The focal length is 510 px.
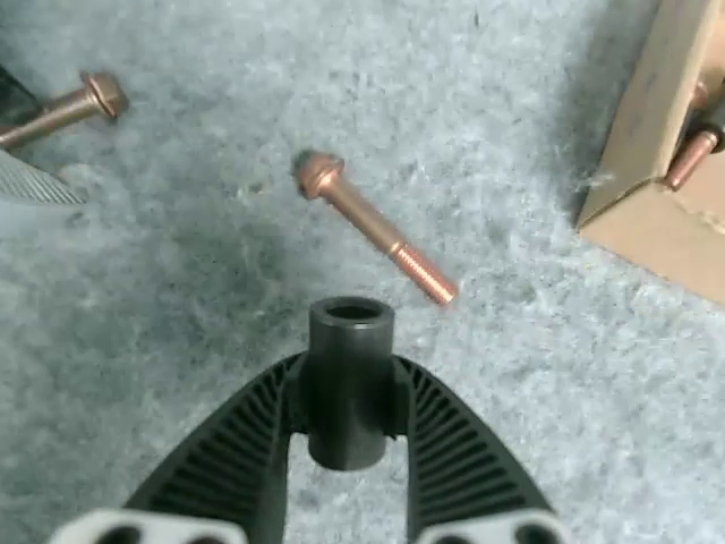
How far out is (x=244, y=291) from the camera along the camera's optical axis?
0.591ft

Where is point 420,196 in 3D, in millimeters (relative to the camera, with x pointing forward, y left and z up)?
(199, -18, 30)

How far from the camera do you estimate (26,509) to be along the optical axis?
15.4 cm

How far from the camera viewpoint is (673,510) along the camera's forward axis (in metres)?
0.177

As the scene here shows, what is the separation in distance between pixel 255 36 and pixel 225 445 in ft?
0.576

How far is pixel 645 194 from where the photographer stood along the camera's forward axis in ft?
0.539

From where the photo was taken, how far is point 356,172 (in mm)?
198

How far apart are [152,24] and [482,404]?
195 mm

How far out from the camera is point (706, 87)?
23.2 centimetres

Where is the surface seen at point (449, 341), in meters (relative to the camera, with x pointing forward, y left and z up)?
(0.184, -0.027, -0.025)

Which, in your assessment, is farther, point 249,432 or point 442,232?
point 442,232

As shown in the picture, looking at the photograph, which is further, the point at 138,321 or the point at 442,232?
the point at 442,232

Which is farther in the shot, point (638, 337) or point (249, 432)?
point (638, 337)

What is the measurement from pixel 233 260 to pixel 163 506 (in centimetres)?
11.4

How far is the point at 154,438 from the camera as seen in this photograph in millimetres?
164

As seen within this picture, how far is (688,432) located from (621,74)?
0.153 meters

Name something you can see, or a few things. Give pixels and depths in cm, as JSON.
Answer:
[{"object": "cardboard box", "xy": [657, 193], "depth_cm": 16.1}, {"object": "gripped sleeve", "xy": [352, 341], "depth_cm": 10.9}]

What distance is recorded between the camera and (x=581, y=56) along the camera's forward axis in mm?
230
